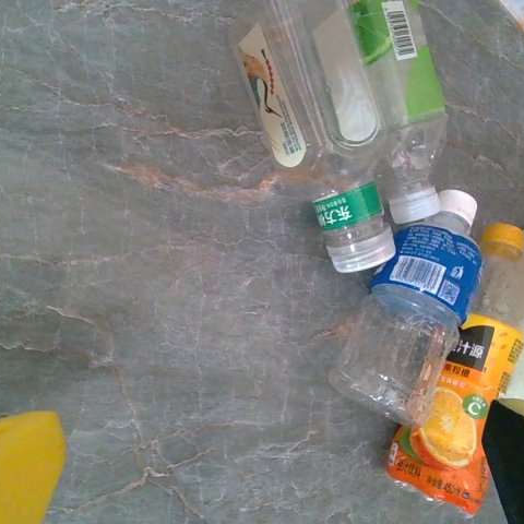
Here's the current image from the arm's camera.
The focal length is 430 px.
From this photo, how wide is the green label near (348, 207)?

Somewhere near 1.8 cm.

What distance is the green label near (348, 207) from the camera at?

About 24.8 cm.

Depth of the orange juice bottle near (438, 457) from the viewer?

Around 26.8 cm.

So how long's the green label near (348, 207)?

It's 3.8 cm long.

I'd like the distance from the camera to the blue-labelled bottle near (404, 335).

Roughly 25.2 cm from the viewpoint.

